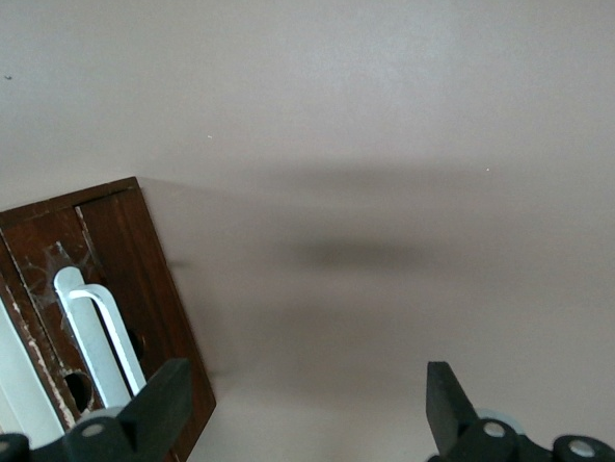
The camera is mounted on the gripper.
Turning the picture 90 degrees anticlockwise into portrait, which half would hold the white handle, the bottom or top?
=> Bottom
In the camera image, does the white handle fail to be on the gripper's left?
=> No
